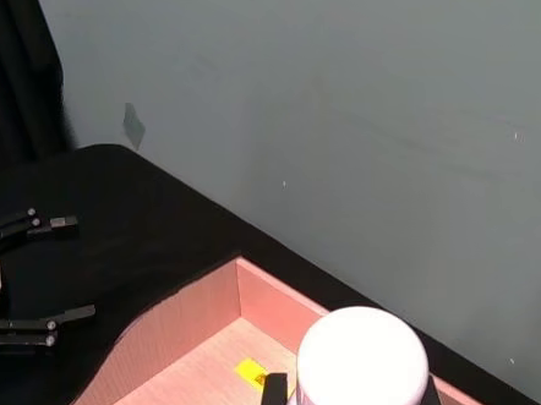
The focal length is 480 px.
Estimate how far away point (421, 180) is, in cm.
40.6
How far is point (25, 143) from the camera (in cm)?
84.6
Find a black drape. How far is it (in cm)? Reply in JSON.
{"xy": [1, 118], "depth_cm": 80.6}
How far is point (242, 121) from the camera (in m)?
0.542
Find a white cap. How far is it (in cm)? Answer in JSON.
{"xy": [360, 359], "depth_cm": 12.4}
